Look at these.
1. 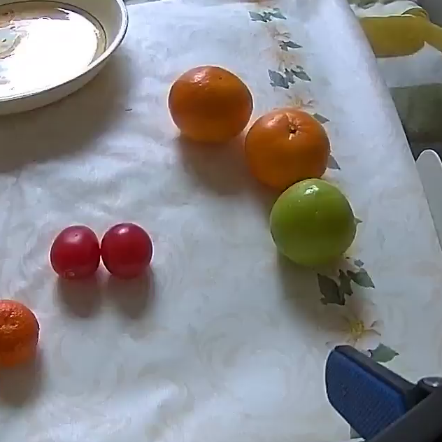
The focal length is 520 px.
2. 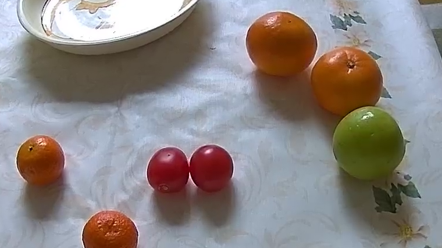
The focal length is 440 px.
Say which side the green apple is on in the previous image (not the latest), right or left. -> right
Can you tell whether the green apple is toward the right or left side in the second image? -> right
